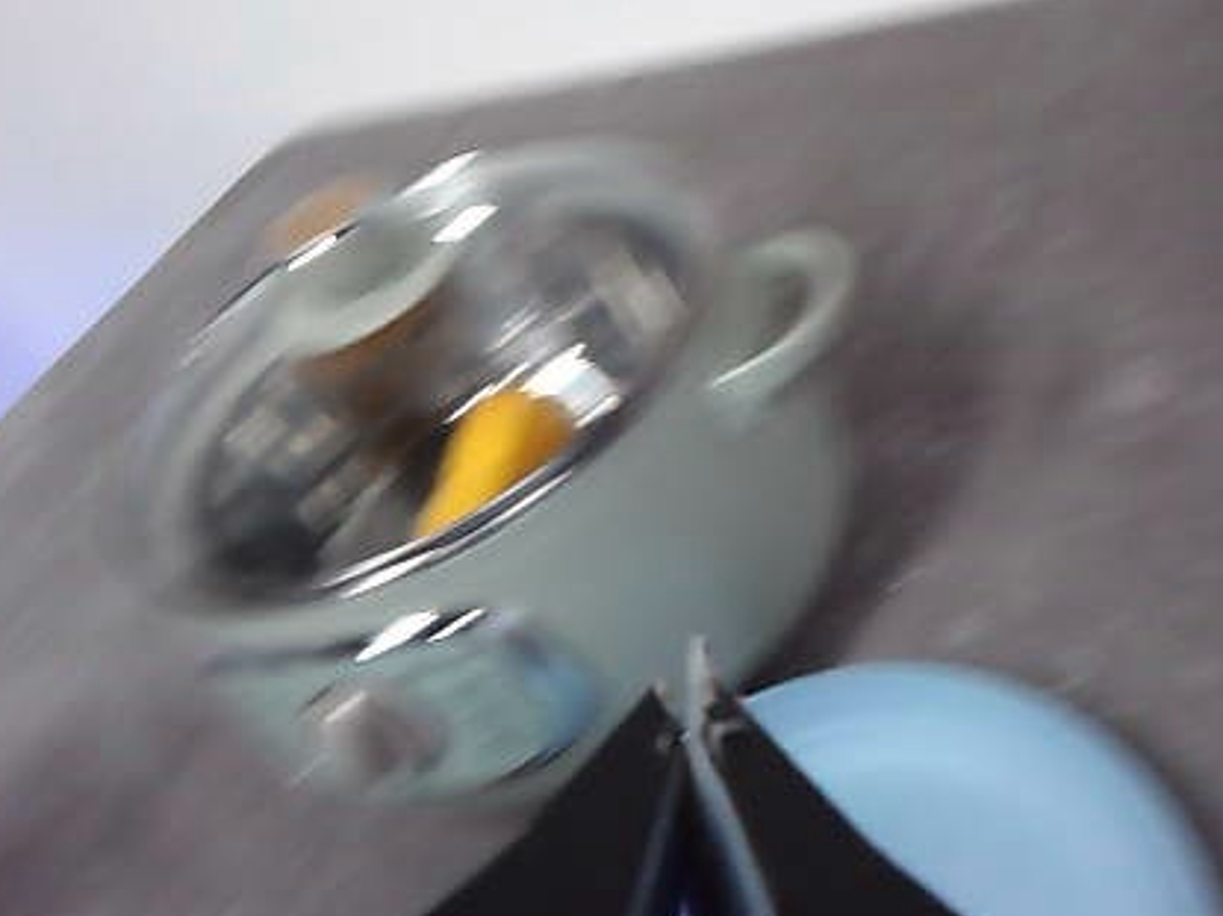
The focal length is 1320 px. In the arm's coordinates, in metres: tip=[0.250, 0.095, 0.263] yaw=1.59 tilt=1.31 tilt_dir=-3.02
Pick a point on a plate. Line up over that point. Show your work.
Plate: at (991, 835)
Going straight down, the gripper lands: below the picture
Error right in the picture ~ 0.007 m
Error up in the picture ~ 0.156 m
Picture right, in the arm's axes = (cos(yaw), sin(yaw)) = (cos(1.59), sin(1.59)) = (-0.019, 1.000)
Picture up, in the arm's axes = (-sin(yaw), cos(yaw)) = (-1.000, -0.019)
Move = error right * picture right + error up * picture up = 0.007 * (-0.019, 1.000) + 0.156 * (-1.000, -0.019) = (-0.156, 0.004) m
New position = tip + move = (0.250, 0.095) + (-0.156, 0.004) = (0.094, 0.099) m
Length of the move = sqrt((-0.156)**2 + 0.004**2) = 0.156 m
Lined up before moving (within 0.02 m)? 0.156 >= 0.02, so no
